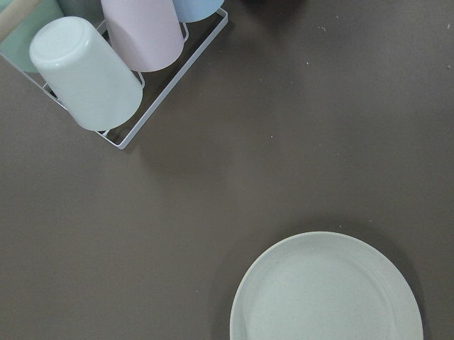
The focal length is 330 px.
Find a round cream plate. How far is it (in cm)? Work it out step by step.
Location: (326, 290)
Endpoints: (239, 285), (408, 285)
Size in the image = 408 - 239 = 169 px
True size ≈ 18.3 cm
Depth = focal length · true size / size in the image = 330 · 18.3 / 169 = 35.7 cm
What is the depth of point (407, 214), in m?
0.387
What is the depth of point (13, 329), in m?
0.375
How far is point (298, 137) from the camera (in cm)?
41.0
